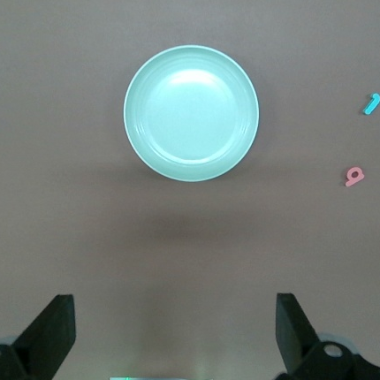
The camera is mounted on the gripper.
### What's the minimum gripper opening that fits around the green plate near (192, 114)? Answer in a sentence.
From the image, the width of the green plate near (192, 114) is estimated at 19.8 centimeters.

